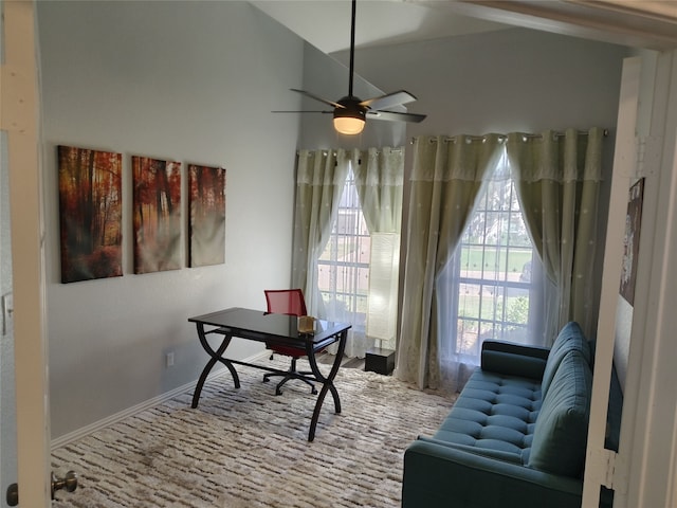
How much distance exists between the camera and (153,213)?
371cm

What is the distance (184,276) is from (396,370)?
7.51 feet

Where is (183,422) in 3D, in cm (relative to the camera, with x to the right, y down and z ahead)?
(-122, 133, 356)

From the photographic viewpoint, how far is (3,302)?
3.46 ft

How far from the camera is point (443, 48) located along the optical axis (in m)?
4.34

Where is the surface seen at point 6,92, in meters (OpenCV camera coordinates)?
(-0.59, -0.29, 0.81)

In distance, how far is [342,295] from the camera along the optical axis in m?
5.46

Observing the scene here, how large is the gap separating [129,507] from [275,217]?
11.0ft

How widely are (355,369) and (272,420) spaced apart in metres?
1.49

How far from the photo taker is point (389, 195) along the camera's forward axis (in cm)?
502

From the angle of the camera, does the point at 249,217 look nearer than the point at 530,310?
No

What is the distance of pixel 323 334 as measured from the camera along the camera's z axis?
139 inches

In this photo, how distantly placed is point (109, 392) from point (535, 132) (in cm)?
413

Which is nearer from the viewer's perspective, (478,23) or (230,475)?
(230,475)

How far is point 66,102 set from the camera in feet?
9.93

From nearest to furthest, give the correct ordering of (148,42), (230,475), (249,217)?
1. (230,475)
2. (148,42)
3. (249,217)

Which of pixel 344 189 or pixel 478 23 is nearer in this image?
pixel 478 23

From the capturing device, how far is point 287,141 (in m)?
5.35

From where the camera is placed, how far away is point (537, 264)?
4055mm

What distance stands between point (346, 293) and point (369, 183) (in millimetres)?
1336

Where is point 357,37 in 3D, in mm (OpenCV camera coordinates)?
(180, -2098, 4391)

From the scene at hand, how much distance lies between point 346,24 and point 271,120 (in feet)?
4.79

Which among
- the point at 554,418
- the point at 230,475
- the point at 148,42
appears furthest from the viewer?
the point at 148,42
